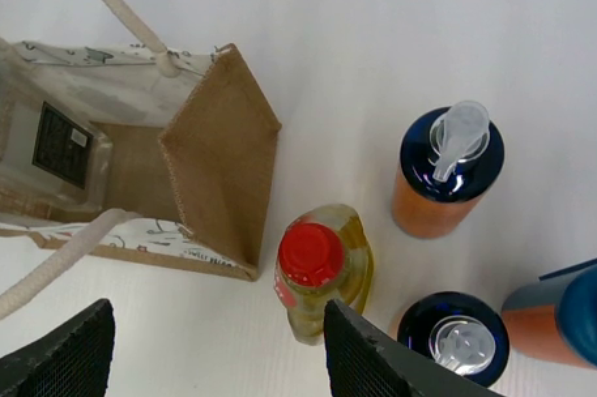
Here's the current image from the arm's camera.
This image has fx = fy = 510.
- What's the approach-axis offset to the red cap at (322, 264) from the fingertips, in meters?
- 0.054 m
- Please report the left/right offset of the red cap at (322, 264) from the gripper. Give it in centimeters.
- 4.4 cm right
